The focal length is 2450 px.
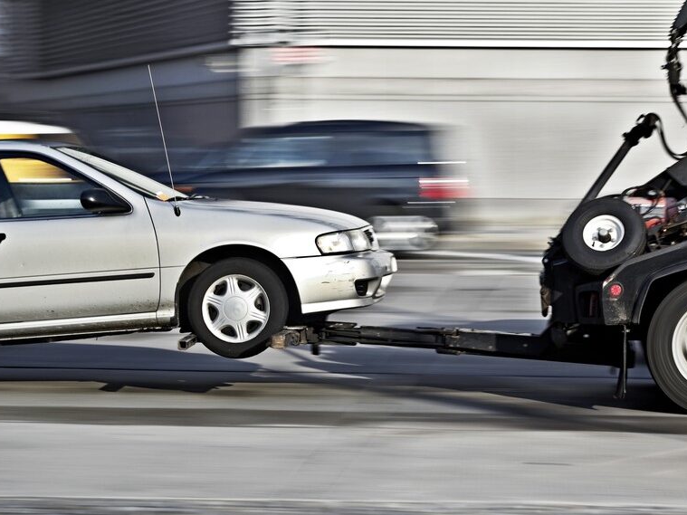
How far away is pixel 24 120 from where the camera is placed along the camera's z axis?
103 ft

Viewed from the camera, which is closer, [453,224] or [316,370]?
[316,370]

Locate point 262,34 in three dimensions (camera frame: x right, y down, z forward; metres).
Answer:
(-1.80, -4.93, 54.26)

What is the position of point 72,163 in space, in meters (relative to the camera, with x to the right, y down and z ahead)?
(-1.63, -0.57, 14.74)

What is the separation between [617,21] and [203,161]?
21364mm

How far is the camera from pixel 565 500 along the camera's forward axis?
9.76 metres

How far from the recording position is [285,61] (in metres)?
53.2

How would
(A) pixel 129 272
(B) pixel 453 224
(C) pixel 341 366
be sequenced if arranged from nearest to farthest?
(A) pixel 129 272 < (C) pixel 341 366 < (B) pixel 453 224

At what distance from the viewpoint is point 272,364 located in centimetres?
1711

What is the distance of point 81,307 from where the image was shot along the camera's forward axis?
14.4 m

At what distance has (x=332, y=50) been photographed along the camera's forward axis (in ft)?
175

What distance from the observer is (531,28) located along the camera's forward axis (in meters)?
52.0

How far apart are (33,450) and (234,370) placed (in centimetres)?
509

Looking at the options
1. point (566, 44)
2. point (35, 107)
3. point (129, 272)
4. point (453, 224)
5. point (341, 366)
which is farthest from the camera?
point (35, 107)

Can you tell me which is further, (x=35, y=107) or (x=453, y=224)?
(x=35, y=107)

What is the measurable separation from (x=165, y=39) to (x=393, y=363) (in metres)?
43.1

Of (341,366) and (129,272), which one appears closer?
(129,272)

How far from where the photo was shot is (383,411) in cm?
1382

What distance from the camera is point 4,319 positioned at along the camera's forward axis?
14361 mm

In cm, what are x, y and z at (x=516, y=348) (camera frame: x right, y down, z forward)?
(101, 53, 1425)

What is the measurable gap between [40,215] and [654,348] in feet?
12.4

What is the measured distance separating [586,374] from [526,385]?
2.55 feet

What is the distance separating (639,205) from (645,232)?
0.61 meters
